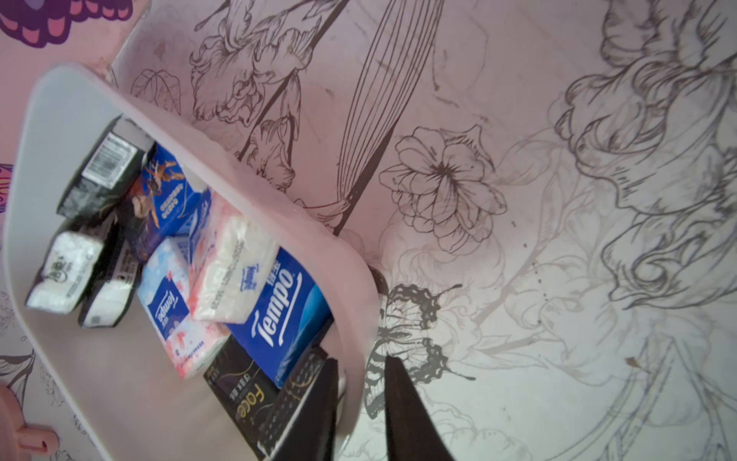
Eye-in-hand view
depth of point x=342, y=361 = 3.5 inches
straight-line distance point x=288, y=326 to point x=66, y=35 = 12.3 inches
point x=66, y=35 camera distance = 8.8 inches
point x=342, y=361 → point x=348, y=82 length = 5.3 inches
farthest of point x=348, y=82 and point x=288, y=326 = point x=348, y=82
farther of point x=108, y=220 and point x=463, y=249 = point x=108, y=220
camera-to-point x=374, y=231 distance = 5.9 inches
